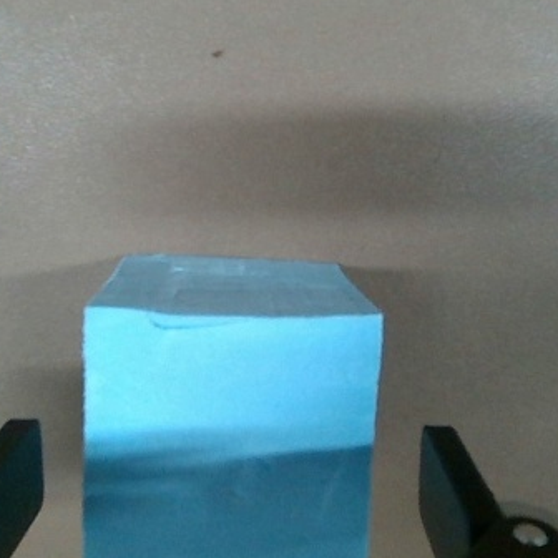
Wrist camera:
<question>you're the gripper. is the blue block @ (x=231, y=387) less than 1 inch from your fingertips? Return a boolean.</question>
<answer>False</answer>
